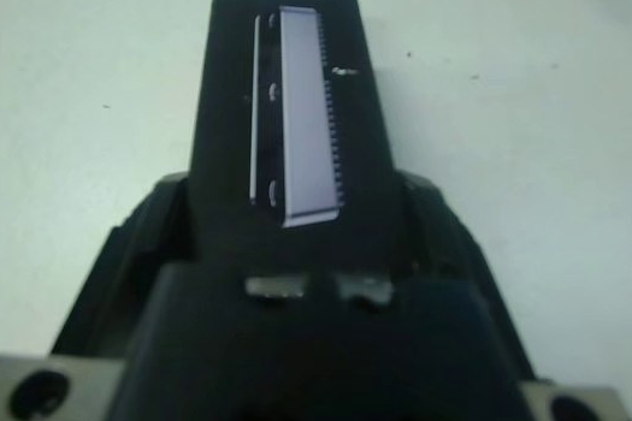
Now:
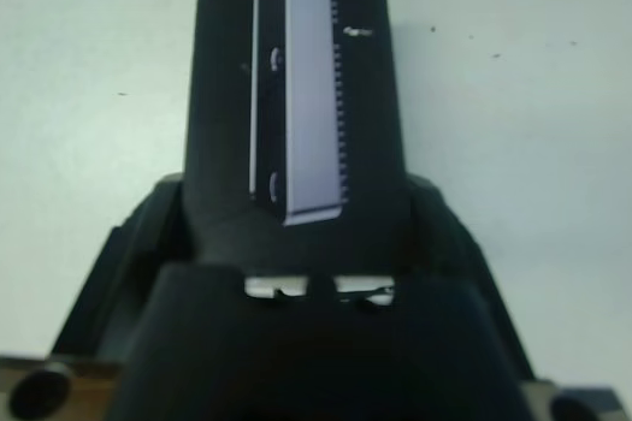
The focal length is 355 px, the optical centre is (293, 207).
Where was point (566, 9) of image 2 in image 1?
[543, 40]
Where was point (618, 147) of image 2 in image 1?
[623, 165]
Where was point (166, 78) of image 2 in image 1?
[156, 95]
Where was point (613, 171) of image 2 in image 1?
[622, 190]
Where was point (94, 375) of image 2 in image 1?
on the gripper
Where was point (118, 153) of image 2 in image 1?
[97, 159]
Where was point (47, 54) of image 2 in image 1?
[53, 74]
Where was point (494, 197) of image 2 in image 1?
[489, 214]
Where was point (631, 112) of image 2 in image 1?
[630, 131]
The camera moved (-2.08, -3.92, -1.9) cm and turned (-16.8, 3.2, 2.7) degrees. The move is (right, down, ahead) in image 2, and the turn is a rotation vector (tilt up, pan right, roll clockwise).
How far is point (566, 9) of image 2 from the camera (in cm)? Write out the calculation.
Match in image 1: (543, 40)
Lens distortion: small
With the camera's turn undone = (543, 40) rotated by (16.8, -3.2, -2.7) degrees = (552, -116)
Shift in y = -116 - 9 = -125 px
Pixels from centre = -116 - 207 = -323 px
Depth = (focal length * move down - pixels from centre * move ahead) / shift = (355 * (-3.92) - (-323) * (-1.9)) / (-125) = (-1391.6 - 613.7) / (-125) = -2005.3 / (-125) = 16.0 cm
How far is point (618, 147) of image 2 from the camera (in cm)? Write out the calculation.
Match in image 1: (623, 165)
Lens distortion: small
With the camera's turn undone = (623, 165) rotated by (16.8, -3.2, -2.7) degrees = (609, 41)
Shift in y = 41 - 147 = -106 px
Pixels from centre = 41 - 207 = -166 px
Depth = (focal length * move down - pixels from centre * move ahead) / shift = (355 * (-3.92) - (-166) * (-1.9)) / (-106) = (-1391.6 - 315.4) / (-106) = -1707 / (-106) = 16.1 cm
